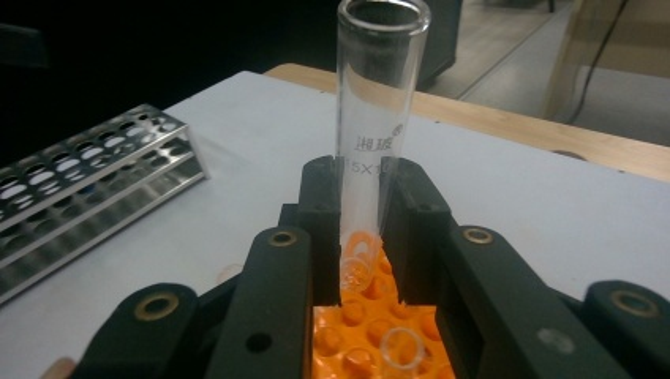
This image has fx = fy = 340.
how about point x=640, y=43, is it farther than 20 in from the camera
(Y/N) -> Y.
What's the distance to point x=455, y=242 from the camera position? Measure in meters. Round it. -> Roughly 0.07 m from the viewpoint.
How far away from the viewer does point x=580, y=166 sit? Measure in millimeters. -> Looks like 358 mm.
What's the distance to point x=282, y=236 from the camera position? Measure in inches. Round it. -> It's roughly 3 in from the lens.
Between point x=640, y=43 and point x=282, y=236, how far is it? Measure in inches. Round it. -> Roughly 61 in.
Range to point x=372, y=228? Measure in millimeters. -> Looks like 93 mm.
